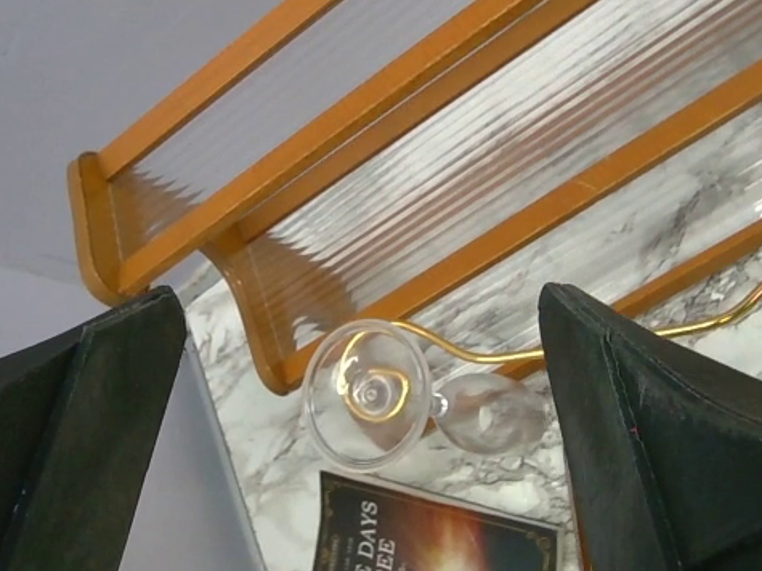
> how far left-right is the dark book relative to the hand
A rough figure will do. Don't use digits.
Right by seven millimetres
> From the tips of the fingers, how far forward along the approach axis is the dark book? A rough figure will do. Don't use digits.
Forty-six millimetres
